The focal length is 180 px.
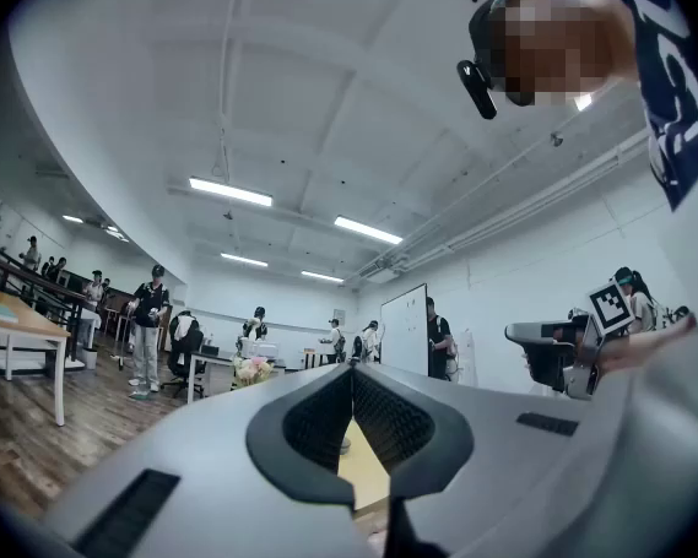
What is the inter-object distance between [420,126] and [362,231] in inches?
72.54

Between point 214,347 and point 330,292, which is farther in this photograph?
point 330,292

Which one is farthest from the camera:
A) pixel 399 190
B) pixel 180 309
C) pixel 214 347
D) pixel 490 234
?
pixel 180 309

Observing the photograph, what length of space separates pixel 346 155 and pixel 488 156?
93.73 inches

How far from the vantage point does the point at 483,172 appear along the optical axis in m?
2.59

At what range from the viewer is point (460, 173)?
107.27 inches

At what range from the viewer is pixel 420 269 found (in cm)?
454.6

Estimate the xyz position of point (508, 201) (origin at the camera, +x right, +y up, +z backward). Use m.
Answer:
(2.906, 1.394, -2.592)

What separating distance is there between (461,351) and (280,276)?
18.163 ft

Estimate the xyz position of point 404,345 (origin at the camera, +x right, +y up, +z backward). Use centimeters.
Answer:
(64.7, -78.3, -206.7)

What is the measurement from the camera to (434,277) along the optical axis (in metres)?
4.04

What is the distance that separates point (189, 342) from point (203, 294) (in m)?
3.75

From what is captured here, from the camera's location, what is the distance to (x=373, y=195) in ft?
11.13

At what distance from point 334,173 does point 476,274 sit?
3.19 metres

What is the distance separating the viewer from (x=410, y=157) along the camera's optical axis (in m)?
2.59

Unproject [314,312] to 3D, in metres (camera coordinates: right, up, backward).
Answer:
(-1.193, -1.155, -6.323)

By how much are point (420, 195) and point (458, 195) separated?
78.6 cm

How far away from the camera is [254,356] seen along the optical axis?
237.6 centimetres

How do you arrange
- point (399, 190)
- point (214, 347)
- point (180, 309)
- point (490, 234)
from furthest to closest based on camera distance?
1. point (180, 309)
2. point (399, 190)
3. point (490, 234)
4. point (214, 347)

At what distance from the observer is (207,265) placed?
5.13m

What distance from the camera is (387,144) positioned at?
2420 mm

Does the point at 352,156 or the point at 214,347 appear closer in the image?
the point at 214,347
